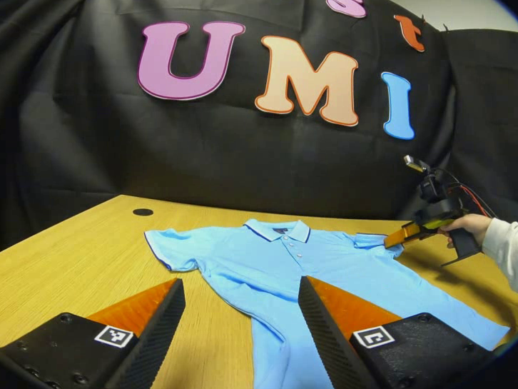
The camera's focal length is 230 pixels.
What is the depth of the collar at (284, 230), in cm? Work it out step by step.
True size ≈ 14.6 cm
Endpoints: (249, 228), (310, 232)
Size in the image = √((310 − 249)² + (232 − 228)²) = 61 px
Depth = focal length × true size ÷ size in the image = 230 × 14.6 ÷ 61 = 55.0 cm
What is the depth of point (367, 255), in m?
0.395
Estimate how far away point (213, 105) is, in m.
0.589
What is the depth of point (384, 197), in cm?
68.6
